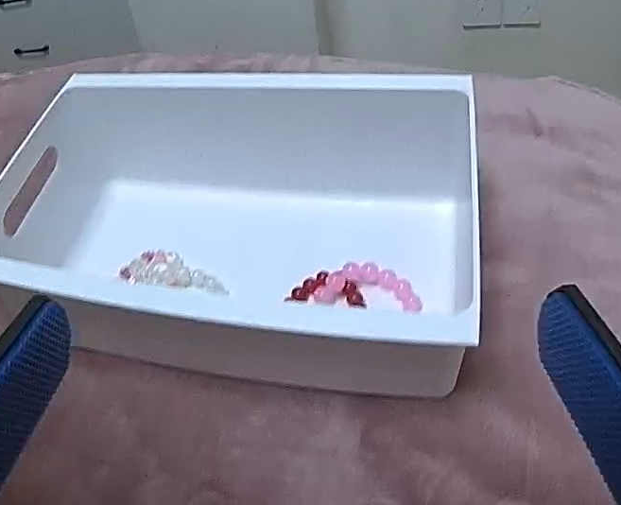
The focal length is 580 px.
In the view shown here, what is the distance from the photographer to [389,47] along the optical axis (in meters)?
1.20

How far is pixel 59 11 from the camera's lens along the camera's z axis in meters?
1.41

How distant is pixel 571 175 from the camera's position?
1.283 ft

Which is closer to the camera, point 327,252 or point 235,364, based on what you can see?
point 235,364

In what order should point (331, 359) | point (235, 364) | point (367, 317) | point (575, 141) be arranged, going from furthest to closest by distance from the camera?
point (575, 141), point (235, 364), point (331, 359), point (367, 317)

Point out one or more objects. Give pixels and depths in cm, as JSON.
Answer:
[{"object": "white plastic bin", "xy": [269, 162], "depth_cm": 40.5}]

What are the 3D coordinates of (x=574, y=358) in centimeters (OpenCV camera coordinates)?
(4.9, 2.2, 10.1)

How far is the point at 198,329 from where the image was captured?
0.934 ft

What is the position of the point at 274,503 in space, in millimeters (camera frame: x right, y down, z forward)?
(-18, 135, 289)

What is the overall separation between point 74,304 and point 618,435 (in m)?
0.28

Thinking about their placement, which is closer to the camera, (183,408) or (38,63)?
(183,408)

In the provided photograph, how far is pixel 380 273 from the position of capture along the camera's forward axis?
0.36 m

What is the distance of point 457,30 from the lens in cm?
114.9

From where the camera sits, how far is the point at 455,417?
11.96 inches

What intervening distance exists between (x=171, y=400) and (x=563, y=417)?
0.22m

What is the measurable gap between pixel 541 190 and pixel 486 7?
2.878 feet

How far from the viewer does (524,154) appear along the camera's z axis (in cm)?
41.5

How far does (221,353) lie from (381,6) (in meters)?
1.02
